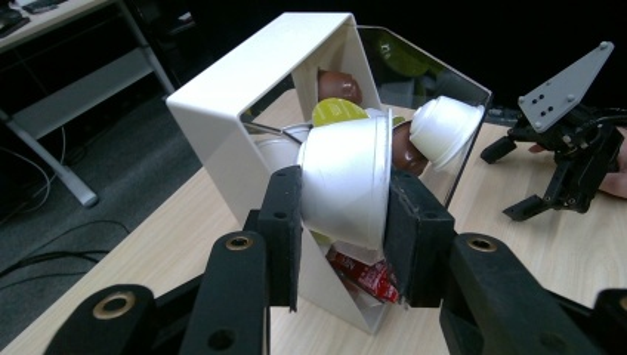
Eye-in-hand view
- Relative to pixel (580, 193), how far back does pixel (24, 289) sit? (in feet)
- 3 feet.
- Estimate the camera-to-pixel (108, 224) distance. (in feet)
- 5 feet.
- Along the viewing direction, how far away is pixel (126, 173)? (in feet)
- 5 feet.
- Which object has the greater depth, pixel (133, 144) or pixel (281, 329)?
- Pixel (133, 144).
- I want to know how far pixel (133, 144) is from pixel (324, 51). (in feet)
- 6 feet.
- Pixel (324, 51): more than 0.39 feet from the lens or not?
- Yes.
